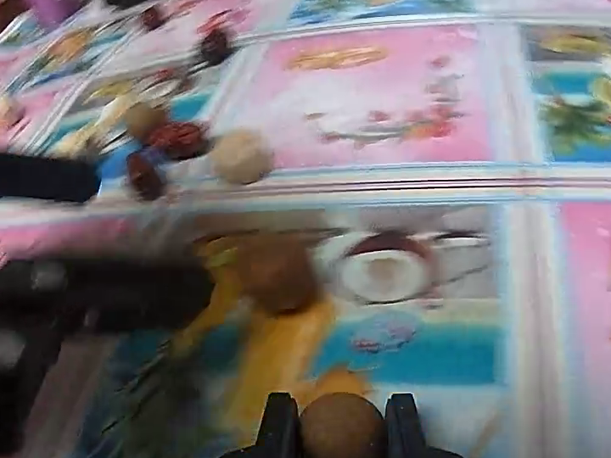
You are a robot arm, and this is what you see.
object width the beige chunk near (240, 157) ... 0.9 inches.
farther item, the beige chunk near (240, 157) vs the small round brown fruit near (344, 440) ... The beige chunk.
